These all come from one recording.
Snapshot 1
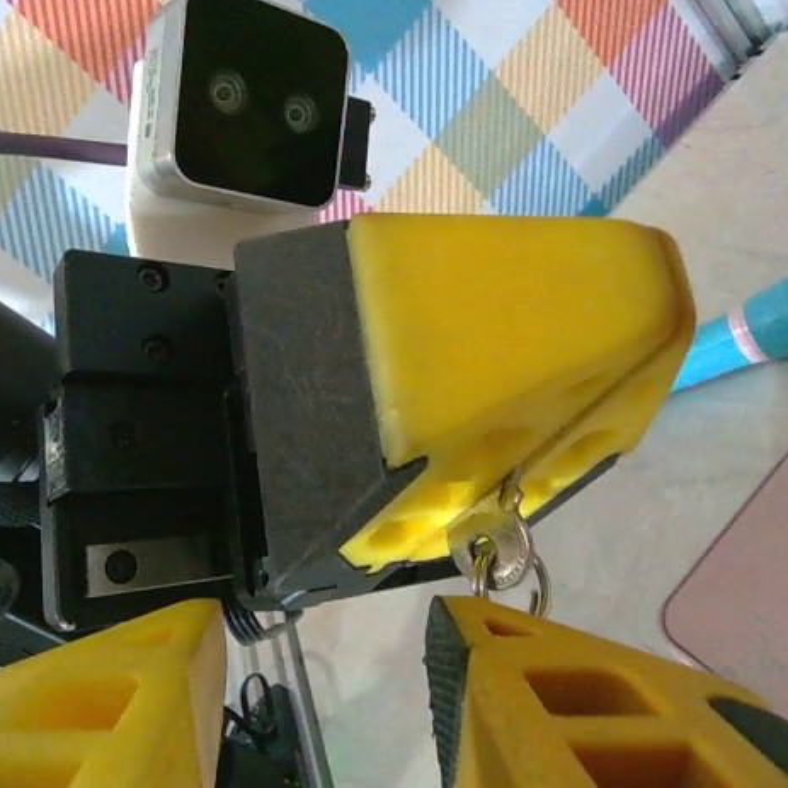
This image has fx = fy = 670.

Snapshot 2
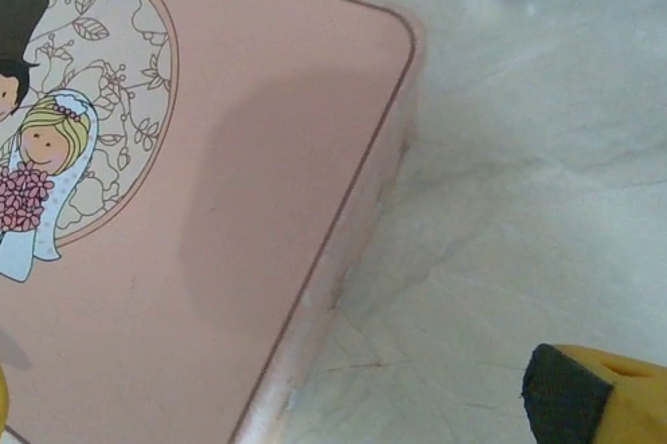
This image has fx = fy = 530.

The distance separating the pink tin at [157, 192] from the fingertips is 0.094 m.
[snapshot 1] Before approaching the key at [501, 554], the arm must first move 0.028 m right and 0.001 m up.
